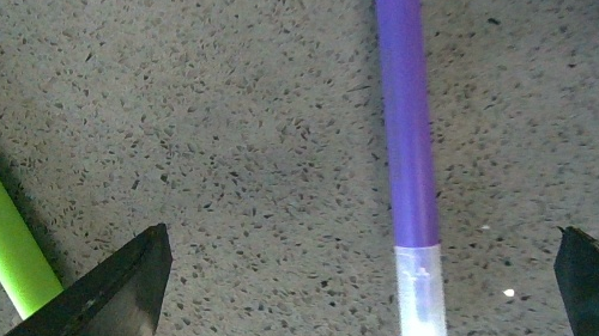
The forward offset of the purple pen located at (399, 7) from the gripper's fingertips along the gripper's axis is 89 mm.
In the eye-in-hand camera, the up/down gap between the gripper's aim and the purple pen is 28 mm up.
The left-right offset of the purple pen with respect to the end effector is 21 mm right.
